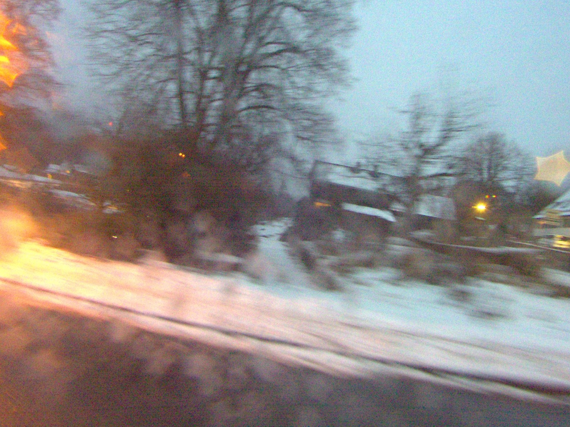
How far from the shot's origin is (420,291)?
22.9ft

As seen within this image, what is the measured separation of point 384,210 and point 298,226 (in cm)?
2088

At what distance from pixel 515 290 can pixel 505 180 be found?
2.73 metres

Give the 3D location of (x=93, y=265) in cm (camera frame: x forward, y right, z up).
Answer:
(691, -380, -99)

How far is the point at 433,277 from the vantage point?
748cm

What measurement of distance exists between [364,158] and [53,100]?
1679 centimetres

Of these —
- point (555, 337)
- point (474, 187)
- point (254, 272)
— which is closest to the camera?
point (555, 337)

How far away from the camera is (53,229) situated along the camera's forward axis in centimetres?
886

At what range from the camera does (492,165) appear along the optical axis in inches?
337

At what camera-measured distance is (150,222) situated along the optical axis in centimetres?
777

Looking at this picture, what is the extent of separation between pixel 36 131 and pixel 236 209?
1087cm

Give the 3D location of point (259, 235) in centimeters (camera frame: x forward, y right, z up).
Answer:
(862, -63, -51)

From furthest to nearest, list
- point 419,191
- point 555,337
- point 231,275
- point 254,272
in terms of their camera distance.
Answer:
1. point 419,191
2. point 254,272
3. point 231,275
4. point 555,337

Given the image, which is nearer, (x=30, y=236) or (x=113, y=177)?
(x=113, y=177)

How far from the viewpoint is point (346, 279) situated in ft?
28.3

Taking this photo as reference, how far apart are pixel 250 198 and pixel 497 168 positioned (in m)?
5.77

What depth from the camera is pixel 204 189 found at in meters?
7.65

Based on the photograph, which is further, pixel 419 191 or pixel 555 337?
pixel 419 191

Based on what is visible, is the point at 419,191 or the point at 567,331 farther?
the point at 419,191

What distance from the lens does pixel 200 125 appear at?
7373mm

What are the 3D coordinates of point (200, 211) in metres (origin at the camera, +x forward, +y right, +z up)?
(8.65, -2.10, 0.05)

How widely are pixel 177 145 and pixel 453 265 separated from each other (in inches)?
261

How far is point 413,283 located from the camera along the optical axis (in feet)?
24.4
